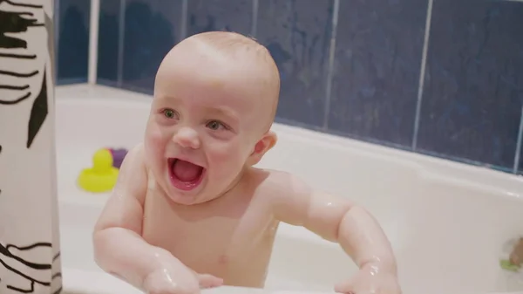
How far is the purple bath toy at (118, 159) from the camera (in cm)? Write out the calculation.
Endpoints: (118, 148), (118, 168)
Real size ~ 4.7 cm
Apparent size = 168 - 148 = 20 px
Focal length ~ 710 px
Depth = focal length * real size / apparent size = 710 * 4.7 / 20 = 166.8 cm
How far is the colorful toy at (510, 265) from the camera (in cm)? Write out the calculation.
Endpoints: (499, 262), (520, 268)
Real size ~ 3.8 cm
Apparent size = sqrt((520 - 499)**2 + (268 - 262)**2) = 22 px
Depth = focal length * real size / apparent size = 710 * 3.8 / 22 = 122.6 cm
